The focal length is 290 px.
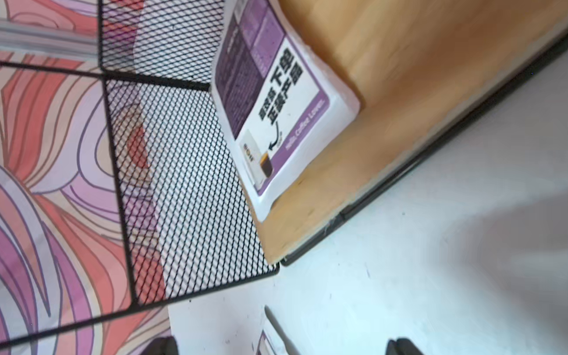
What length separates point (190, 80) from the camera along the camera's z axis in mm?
249

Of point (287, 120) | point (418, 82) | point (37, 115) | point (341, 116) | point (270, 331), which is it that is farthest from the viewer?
point (37, 115)

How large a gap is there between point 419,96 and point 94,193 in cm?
60.5

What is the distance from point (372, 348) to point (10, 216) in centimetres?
59.6

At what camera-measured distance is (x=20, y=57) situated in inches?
21.31

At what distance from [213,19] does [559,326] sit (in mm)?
250

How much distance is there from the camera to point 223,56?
207mm

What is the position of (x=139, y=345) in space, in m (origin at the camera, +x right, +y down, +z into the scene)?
(-0.266, 0.288, 0.535)

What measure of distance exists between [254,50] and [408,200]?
0.116 metres

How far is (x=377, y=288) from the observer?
145mm

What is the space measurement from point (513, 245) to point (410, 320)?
0.181 ft

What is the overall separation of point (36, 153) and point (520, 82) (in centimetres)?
66.7

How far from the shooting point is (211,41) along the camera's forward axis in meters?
0.238

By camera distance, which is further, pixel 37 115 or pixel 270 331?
pixel 37 115

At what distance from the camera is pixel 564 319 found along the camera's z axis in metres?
0.087

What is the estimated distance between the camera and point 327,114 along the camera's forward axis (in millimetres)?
138

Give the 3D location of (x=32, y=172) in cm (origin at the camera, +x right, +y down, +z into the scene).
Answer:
(-43.3, -0.7, 51.4)

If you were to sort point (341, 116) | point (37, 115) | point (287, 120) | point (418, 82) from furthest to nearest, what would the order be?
1. point (37, 115)
2. point (287, 120)
3. point (341, 116)
4. point (418, 82)

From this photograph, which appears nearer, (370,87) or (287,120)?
(370,87)

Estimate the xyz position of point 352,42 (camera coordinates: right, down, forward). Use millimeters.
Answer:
(30, -55, 132)

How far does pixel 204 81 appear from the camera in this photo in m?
0.255

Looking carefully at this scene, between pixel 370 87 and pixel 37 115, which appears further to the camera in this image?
pixel 37 115

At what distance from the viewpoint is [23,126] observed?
0.523 meters
